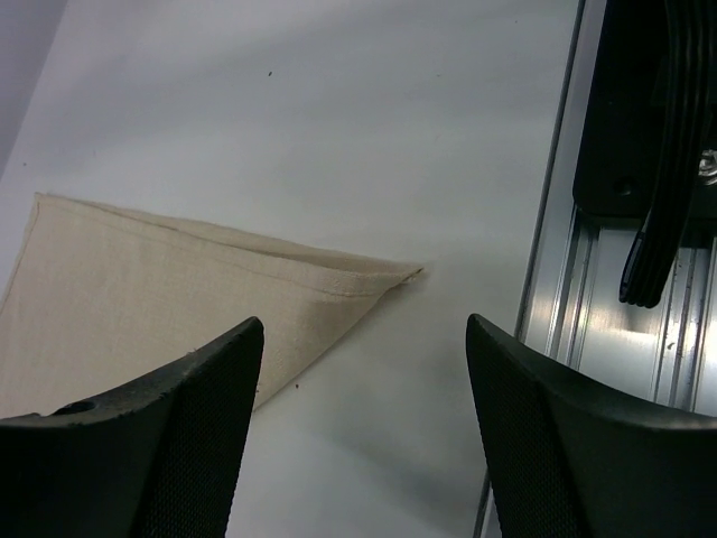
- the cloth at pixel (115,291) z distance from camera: 321mm
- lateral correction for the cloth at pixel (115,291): Left
